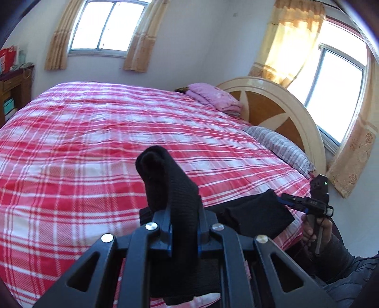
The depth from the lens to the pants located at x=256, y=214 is three hundred forty millimetres.
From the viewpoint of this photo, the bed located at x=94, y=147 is three hundred fifty-six millimetres away.
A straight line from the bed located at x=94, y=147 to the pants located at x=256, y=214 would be four hundred eighty-six millimetres long.
